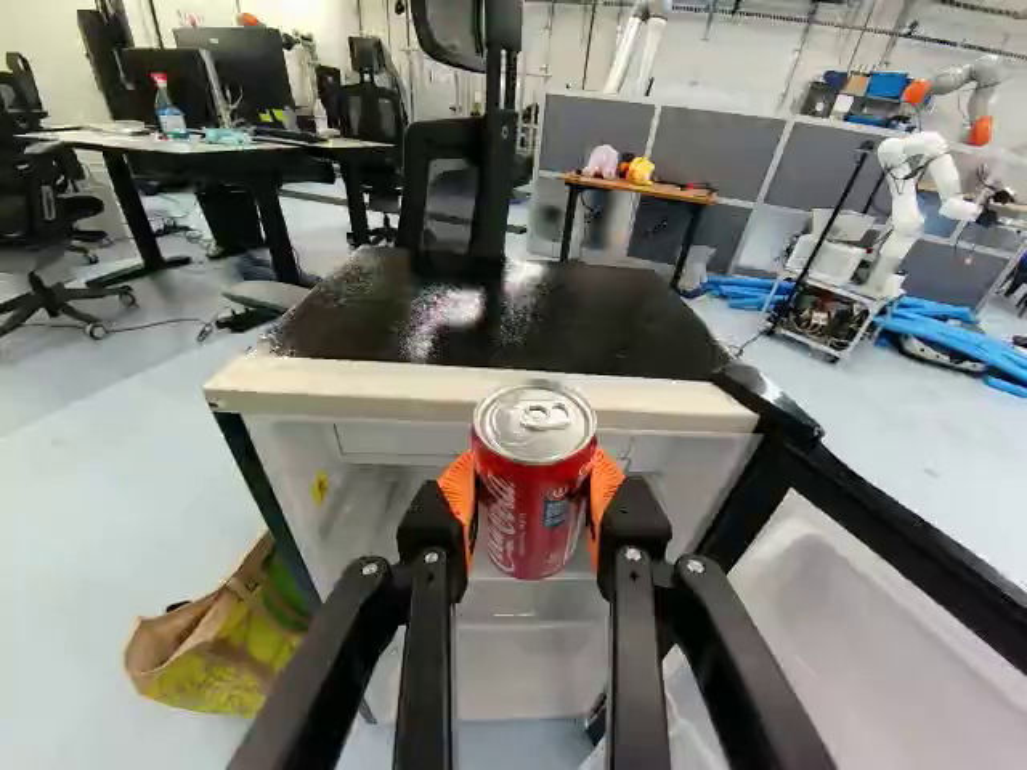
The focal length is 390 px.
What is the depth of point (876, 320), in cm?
246.3
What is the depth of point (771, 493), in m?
0.32
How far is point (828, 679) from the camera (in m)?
0.28
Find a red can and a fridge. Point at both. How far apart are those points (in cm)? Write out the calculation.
Red can: at (528, 515), depth ≈ 17.3 cm
Fridge: at (313, 382), depth ≈ 29.2 cm
Difference across the image ≈ 17.7 cm
Depth difference = 29.2 - 17.3 = 11.9 cm
Distance = √(difference across the image² + depth difference²) = √(17.7² + 11.9²) = 21.3 cm
